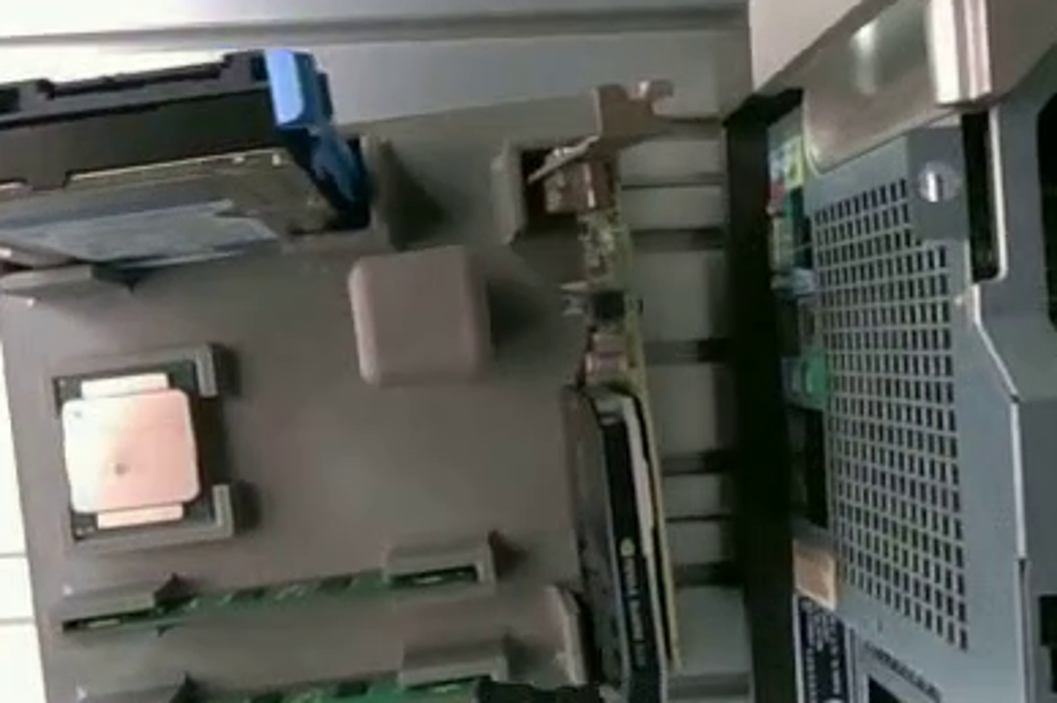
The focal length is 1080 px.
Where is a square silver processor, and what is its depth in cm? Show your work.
Pixel: (129, 445)
Edge pixels: (120, 378), (141, 523)
Apparent size = √((141 - 120)² + (523 - 378)²) = 147 px
Real size ≈ 4.9 cm
Depth = focal length · real size / apparent size = 1080 · 4.9 / 147 = 36.0 cm
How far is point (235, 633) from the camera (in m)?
0.367
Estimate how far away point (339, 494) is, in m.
0.369
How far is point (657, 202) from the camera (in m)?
0.385
